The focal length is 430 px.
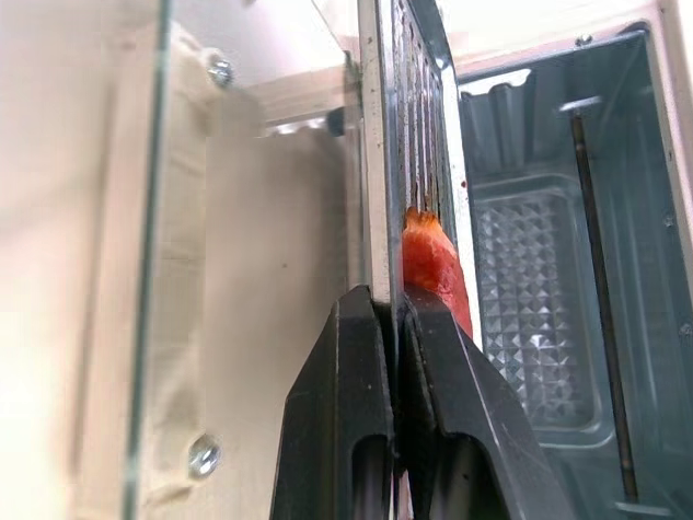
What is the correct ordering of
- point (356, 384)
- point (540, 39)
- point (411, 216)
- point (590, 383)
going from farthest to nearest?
point (590, 383)
point (540, 39)
point (411, 216)
point (356, 384)

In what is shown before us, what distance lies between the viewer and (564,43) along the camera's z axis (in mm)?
239

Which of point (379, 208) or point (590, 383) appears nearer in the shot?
point (379, 208)

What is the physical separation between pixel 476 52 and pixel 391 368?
242mm

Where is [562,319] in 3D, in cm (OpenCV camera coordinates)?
(18.9, 5.2, 38.0)

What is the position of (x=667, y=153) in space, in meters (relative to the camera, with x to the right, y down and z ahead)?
(0.159, -0.053, 0.214)

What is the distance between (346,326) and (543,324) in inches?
14.25

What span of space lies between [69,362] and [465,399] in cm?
12.7

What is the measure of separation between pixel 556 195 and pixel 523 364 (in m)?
0.154

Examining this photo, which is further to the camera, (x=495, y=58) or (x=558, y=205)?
(x=558, y=205)

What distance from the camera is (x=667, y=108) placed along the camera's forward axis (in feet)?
0.691

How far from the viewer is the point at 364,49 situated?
82 mm

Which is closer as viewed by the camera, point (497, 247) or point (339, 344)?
point (339, 344)

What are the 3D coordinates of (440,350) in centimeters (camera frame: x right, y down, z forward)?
(1.4, 1.4, 6.7)

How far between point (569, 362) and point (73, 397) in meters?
0.370

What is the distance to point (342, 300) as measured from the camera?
80 mm

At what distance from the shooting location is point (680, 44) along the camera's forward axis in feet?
0.682

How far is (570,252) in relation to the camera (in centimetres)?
38.4

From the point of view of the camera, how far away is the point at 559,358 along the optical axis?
0.376 metres

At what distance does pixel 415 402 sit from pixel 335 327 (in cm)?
1.7

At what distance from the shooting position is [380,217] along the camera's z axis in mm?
81

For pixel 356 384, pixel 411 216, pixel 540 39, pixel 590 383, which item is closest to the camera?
pixel 356 384

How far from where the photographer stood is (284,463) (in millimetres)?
57
